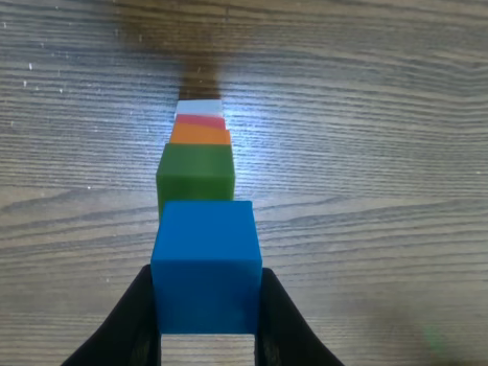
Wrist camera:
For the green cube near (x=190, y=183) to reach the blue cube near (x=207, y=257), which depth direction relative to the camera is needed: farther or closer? closer
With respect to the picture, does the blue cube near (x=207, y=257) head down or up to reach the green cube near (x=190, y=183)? up
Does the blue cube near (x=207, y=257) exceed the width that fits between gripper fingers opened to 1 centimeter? Yes
